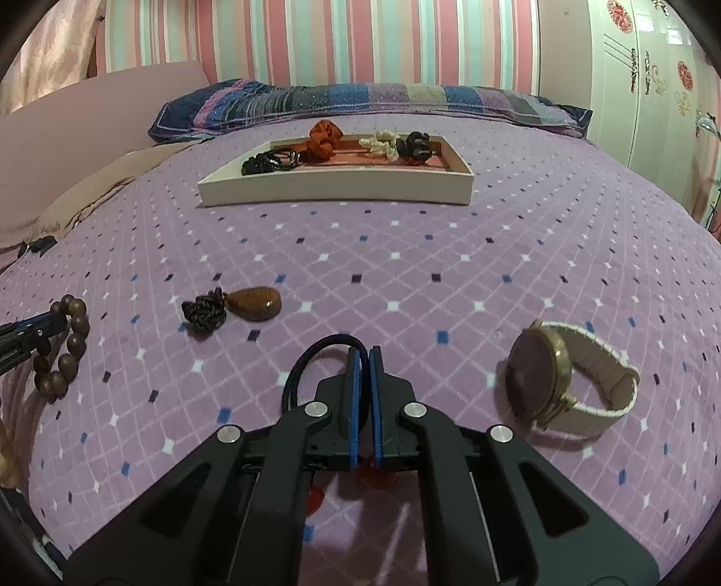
Question: What is the depth value of point (x=426, y=430)?
Answer: 3 inches.

Question: What is the depth value of point (x=159, y=434)?
Answer: 4 inches.

Question: Please identify which of point (x=403, y=523) and point (x=419, y=194) is nearest the camera.
Answer: Point (x=403, y=523).

Question: Work out which of point (x=410, y=517) and point (x=266, y=395) is closer to the camera.
Answer: Point (x=410, y=517).

Question: Quick one: depth of point (x=264, y=305)?
Answer: 6 inches.

